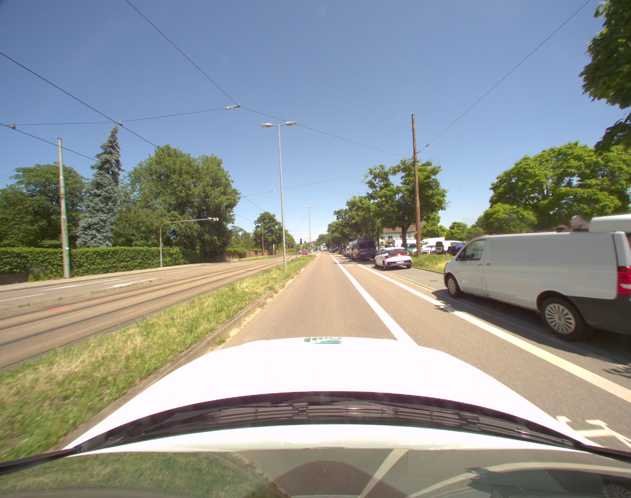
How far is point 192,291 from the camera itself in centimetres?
1040

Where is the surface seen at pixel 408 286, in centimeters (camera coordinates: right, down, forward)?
(354, 152, 944)

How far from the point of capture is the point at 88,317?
255 inches

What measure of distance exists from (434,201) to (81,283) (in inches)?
977

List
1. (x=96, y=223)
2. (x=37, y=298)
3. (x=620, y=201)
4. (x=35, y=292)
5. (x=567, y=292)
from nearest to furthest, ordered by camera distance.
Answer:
(x=567, y=292)
(x=37, y=298)
(x=35, y=292)
(x=96, y=223)
(x=620, y=201)

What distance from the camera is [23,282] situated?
15.9 metres

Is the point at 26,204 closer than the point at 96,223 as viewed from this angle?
No

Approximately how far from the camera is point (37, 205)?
24.9 m

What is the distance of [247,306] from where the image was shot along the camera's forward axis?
598 cm

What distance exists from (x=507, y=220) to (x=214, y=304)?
38185mm

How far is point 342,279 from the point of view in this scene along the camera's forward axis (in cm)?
1191

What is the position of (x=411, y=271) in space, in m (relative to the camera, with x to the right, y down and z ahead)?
(5.35, 1.39, 13.75)

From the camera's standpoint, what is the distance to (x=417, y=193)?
56.4 ft

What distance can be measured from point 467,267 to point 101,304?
39.2 feet

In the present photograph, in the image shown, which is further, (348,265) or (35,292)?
(348,265)

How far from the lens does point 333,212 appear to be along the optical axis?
2401 inches

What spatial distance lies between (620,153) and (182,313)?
10.3m

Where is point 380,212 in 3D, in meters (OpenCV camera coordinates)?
(5.29, -3.04, 20.73)

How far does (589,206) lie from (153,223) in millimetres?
50644

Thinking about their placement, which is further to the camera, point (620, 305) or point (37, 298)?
point (37, 298)

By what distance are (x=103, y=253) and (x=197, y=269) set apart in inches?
316

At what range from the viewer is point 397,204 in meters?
19.4

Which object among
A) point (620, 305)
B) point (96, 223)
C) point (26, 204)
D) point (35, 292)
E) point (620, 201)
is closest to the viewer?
point (620, 305)
